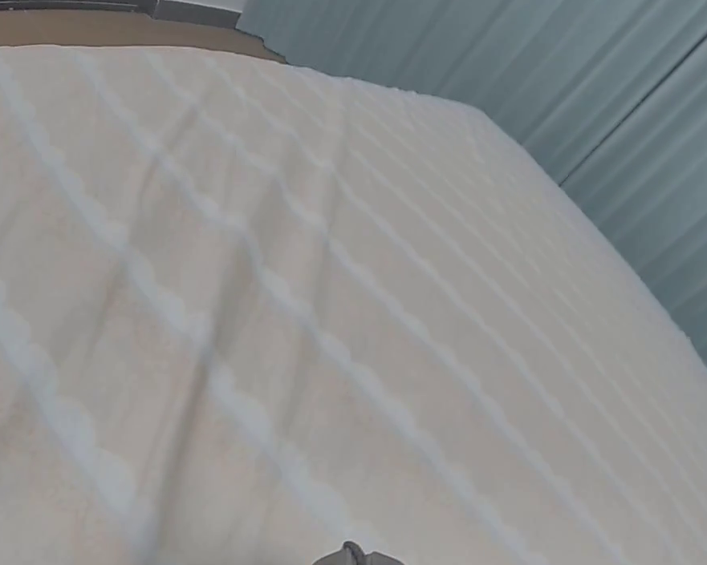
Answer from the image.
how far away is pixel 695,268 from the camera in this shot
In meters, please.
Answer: ~1.145m
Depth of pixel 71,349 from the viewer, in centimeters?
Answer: ~16.8cm
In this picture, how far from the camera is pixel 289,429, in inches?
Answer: ~7.9in
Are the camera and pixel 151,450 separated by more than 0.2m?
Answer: no
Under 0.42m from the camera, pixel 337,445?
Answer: yes
